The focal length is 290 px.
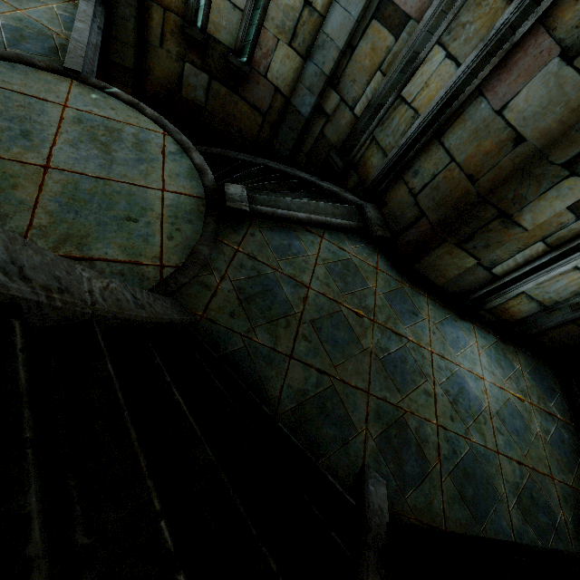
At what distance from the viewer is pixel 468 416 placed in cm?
353

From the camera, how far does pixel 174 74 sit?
5.79 meters

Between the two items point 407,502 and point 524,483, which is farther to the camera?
point 524,483

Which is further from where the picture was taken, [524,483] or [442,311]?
[442,311]

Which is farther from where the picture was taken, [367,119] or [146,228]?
[367,119]

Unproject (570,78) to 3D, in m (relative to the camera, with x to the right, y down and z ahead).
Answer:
(2.57, -1.94, 2.66)

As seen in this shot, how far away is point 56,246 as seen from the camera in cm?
242

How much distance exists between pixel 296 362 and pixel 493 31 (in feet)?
13.5

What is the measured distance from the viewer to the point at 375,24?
162 inches

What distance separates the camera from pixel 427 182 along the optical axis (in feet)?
12.8

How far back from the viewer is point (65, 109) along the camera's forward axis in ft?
10.5

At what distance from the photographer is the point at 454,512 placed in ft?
9.17

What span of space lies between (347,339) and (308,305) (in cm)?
59

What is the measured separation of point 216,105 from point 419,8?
158 inches

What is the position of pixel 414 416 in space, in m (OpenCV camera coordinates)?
(1.36, 1.38, 3.17)

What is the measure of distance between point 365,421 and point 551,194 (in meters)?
3.07

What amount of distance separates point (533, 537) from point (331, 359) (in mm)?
2828

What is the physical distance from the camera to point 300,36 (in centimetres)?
477

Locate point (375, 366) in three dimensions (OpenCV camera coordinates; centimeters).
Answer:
(97, 87, 328)

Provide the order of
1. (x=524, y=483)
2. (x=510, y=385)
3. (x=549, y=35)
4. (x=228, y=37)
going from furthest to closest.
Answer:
(x=228, y=37), (x=510, y=385), (x=524, y=483), (x=549, y=35)

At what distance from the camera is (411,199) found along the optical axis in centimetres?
412

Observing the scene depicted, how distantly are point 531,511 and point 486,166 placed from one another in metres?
3.88

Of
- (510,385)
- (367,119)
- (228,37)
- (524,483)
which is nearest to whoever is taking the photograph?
(524,483)
